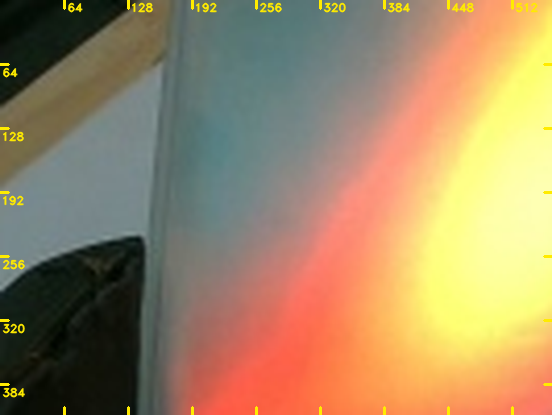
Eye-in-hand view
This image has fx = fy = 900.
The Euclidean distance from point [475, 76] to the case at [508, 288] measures 2 centimeters.
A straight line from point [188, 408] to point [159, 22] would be 50 centimeters long.
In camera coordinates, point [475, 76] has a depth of 9 centimeters.
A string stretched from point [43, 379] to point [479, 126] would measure 5 centimeters.
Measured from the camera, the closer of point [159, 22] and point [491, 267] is point [491, 267].
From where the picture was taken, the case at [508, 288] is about 8 centimeters away.
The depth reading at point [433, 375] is 8 centimeters.
